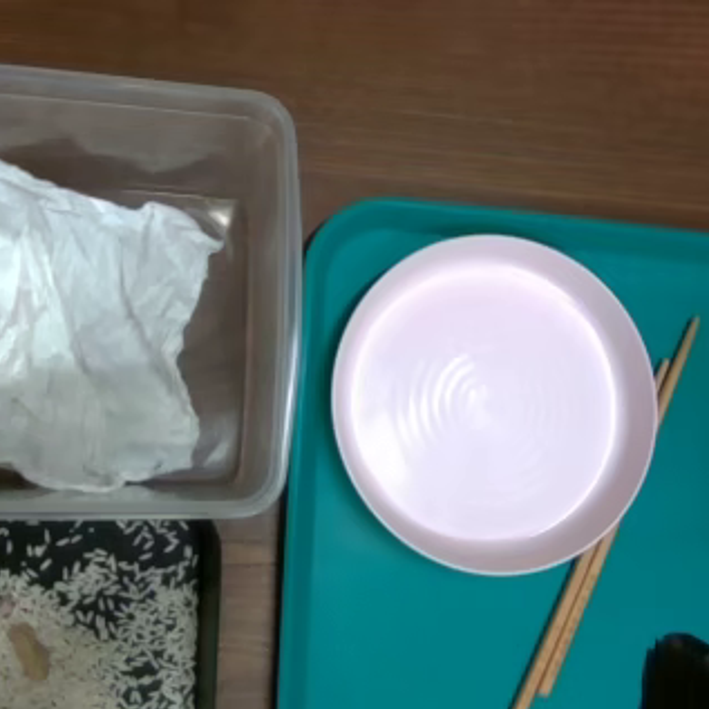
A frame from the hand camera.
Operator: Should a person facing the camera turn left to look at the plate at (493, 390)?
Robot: yes
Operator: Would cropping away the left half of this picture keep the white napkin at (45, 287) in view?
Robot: no
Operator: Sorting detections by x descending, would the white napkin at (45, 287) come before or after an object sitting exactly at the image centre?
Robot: after
